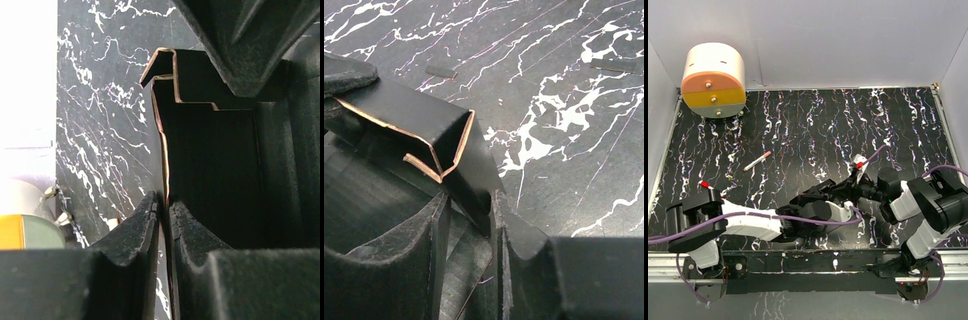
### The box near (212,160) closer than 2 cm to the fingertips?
no

